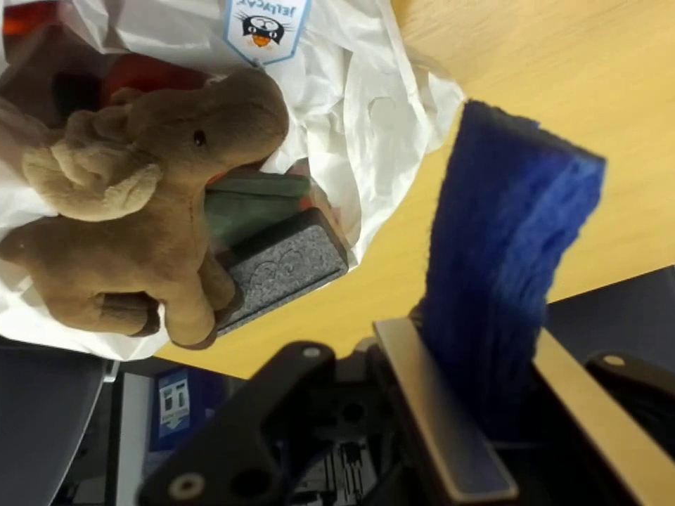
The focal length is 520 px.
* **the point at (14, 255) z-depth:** 27.9 cm
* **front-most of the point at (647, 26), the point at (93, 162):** The point at (93, 162)
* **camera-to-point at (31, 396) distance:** 76.3 cm
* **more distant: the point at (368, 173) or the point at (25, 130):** The point at (368, 173)
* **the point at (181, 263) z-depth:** 27.6 cm
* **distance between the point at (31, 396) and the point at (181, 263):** 64.1 cm
